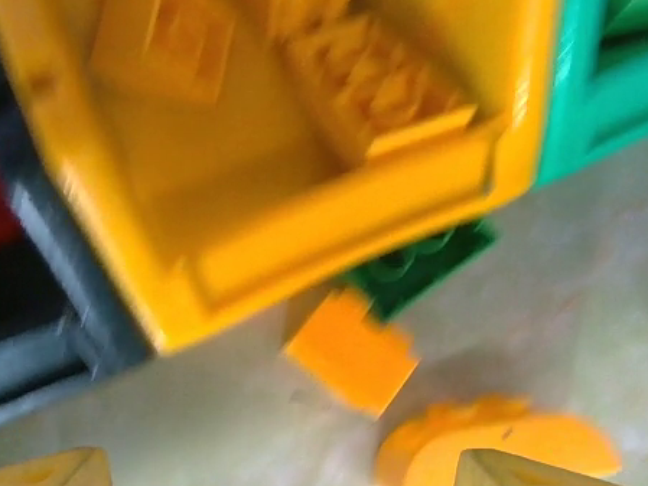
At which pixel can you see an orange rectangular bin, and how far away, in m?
(319, 221), 0.150 m

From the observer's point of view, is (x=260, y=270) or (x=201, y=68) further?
(x=201, y=68)

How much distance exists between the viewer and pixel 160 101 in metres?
0.191

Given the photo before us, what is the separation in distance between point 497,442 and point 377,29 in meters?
0.135

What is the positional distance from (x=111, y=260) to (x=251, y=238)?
0.116ft

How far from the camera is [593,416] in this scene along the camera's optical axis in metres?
0.198

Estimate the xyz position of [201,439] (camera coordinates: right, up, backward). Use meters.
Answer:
(-0.039, -0.062, -0.175)

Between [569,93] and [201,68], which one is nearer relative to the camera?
[569,93]

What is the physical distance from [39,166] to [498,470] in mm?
97

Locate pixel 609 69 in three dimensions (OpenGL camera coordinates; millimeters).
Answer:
(82, 50, -171)

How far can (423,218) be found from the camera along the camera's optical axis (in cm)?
16.5

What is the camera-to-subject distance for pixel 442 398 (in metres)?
0.190

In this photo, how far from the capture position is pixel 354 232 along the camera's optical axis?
0.157 metres

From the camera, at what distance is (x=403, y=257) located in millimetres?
176

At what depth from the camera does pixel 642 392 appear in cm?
20.3

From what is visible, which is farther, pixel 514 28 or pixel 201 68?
pixel 201 68

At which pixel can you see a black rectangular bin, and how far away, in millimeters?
[31,221], 111 millimeters

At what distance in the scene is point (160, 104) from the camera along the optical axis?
191mm

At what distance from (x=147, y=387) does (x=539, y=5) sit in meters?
0.151
